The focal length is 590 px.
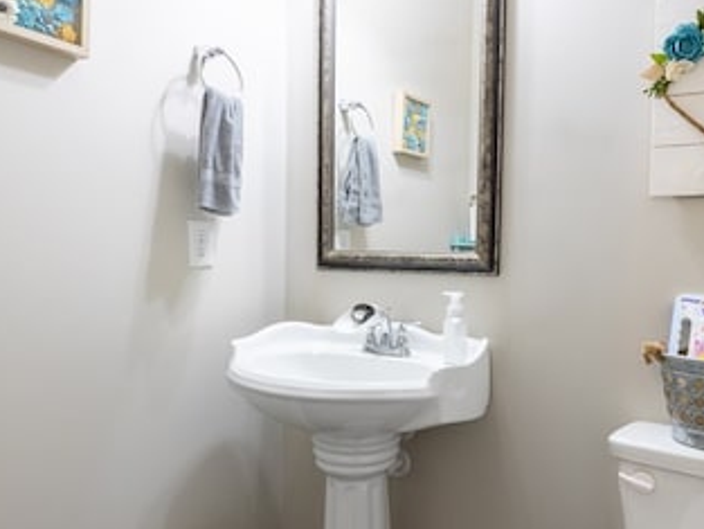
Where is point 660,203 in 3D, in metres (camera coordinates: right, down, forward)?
(0.70, -0.14, 1.25)

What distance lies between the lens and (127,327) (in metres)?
1.49

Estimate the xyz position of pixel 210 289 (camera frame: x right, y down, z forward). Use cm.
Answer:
(-38, 7, 169)

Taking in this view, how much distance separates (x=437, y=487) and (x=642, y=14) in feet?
4.25

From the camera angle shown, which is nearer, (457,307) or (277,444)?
(457,307)

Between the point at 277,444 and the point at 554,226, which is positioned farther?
the point at 277,444

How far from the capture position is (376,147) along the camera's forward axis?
1.68m

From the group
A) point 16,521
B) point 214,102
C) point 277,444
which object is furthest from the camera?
point 277,444

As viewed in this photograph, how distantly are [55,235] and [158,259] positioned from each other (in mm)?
263

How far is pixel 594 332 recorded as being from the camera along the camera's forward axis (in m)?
1.34

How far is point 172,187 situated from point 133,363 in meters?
0.45

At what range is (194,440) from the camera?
1657 mm

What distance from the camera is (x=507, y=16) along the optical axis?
1457 millimetres

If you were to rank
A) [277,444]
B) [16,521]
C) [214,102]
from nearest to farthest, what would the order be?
[16,521], [214,102], [277,444]

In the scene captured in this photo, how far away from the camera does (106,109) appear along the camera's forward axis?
143 centimetres

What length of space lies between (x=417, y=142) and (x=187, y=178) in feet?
2.02

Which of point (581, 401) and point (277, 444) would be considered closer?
point (581, 401)

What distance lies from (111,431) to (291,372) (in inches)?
17.3

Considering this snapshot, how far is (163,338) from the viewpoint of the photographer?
5.16ft

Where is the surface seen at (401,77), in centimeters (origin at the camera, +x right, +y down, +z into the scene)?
(15, -51, 164)

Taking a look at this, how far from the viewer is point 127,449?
1.49 meters

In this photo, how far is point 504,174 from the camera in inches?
57.7

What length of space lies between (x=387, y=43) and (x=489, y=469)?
120cm
